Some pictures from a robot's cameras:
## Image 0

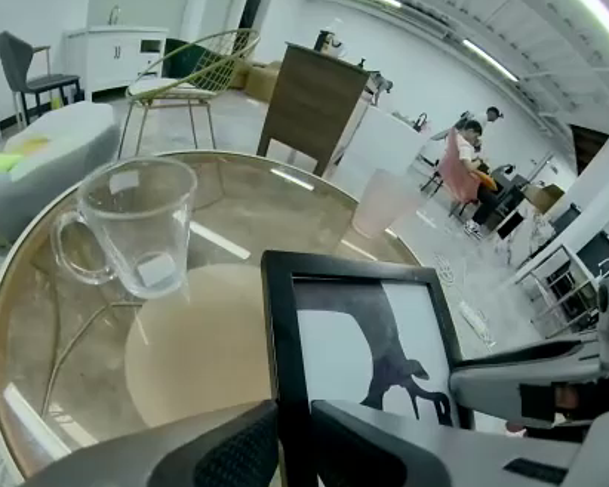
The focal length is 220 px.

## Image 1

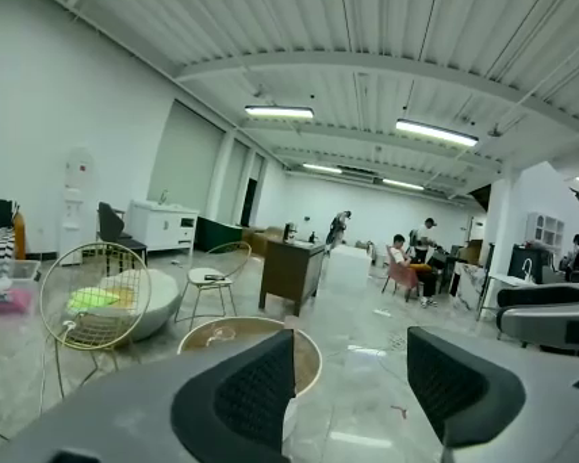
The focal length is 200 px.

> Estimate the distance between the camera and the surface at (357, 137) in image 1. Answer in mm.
3350 mm
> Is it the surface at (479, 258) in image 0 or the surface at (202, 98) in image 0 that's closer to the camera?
the surface at (202, 98) in image 0
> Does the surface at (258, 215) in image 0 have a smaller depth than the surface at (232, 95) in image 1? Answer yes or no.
yes
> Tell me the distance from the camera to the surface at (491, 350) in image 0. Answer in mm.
1016 mm
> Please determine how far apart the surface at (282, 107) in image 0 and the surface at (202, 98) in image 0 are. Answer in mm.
651 mm
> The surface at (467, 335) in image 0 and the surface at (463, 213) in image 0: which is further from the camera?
the surface at (463, 213) in image 0
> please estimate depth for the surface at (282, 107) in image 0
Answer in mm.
1230 mm
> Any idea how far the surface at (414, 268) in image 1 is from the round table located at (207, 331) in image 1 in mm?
2990 mm
